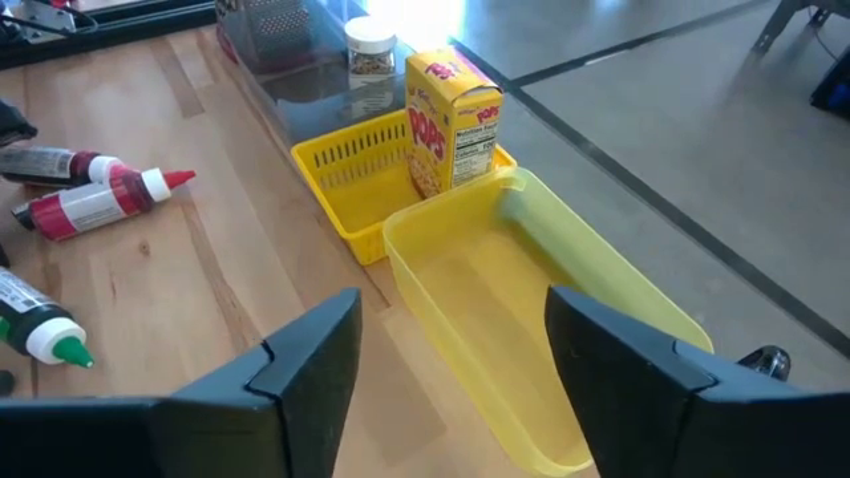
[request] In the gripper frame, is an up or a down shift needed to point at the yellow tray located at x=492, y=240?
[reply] down
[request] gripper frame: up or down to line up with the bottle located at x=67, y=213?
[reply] down
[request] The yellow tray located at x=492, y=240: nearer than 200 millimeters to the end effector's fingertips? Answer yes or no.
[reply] no
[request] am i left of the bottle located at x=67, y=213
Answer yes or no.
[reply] no
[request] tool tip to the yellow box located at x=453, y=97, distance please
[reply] 205 millimeters
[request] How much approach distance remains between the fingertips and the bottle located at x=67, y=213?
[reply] 226 millimeters
